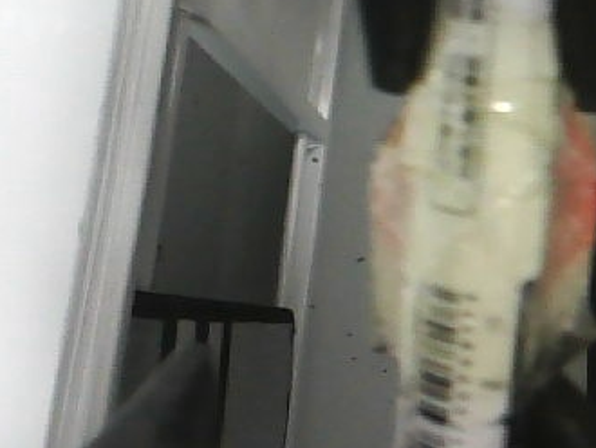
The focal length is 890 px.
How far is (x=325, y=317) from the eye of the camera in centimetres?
111.9

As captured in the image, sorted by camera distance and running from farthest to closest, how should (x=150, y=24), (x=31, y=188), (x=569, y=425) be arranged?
(x=150, y=24) → (x=31, y=188) → (x=569, y=425)

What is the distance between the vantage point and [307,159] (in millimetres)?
710

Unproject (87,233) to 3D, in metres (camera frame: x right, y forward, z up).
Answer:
(-0.067, 0.294, -0.003)

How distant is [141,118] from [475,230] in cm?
22.0

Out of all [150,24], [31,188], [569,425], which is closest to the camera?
[569,425]

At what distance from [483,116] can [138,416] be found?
47mm

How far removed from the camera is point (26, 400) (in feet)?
0.929

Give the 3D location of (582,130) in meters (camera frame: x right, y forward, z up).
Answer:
(0.032, 0.099, 0.010)

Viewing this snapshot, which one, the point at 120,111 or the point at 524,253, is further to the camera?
the point at 120,111

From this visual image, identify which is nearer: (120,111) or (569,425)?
(569,425)

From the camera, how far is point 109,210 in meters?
0.296

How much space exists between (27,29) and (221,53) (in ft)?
0.716

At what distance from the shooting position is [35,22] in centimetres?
28.4

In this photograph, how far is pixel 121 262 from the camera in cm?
29.6

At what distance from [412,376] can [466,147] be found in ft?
0.093

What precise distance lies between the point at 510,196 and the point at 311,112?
0.595 m

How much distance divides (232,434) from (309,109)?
25.4cm

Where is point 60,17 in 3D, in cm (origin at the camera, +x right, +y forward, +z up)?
(-7.6, 28.9, 6.7)

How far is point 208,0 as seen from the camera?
44.1 centimetres

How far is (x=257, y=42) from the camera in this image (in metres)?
0.530

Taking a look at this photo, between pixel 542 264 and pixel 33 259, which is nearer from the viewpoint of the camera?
pixel 542 264

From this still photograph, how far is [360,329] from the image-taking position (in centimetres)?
110.8
